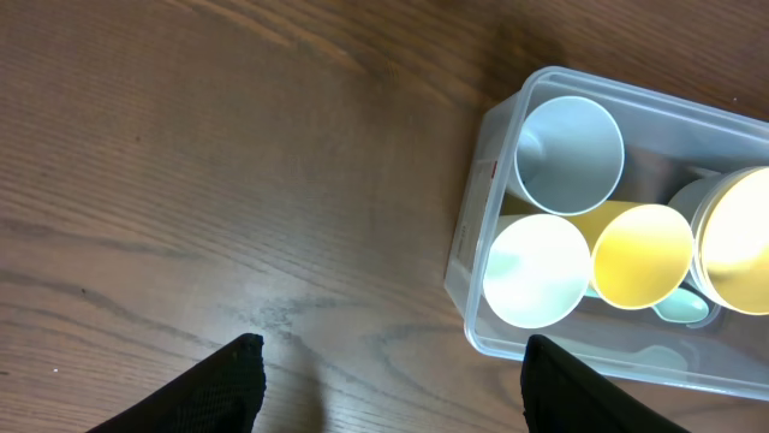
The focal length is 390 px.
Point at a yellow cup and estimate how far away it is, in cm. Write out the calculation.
Location: (637, 233)
Edge pixels: (621, 202), (656, 301)
Apparent size = sqrt((656 - 621)^2 + (301 - 202)^2) = 105 px
Real size: about 7.2 cm
Depth = focal length * real size / apparent size = 390 * 7.2 / 105 = 26.7 cm
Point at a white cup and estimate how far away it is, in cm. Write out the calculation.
Location: (537, 274)
Edge pixels: (524, 327), (552, 216)
Apparent size = sqrt((552 - 524)^2 + (327 - 216)^2) = 114 px
Real size: about 7.6 cm
Depth = focal length * real size / apparent size = 390 * 7.6 / 114 = 26.0 cm
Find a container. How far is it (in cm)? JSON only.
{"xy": [692, 142], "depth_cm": 30.6}
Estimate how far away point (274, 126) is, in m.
0.311
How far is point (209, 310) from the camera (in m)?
0.320
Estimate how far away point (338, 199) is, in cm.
32.4
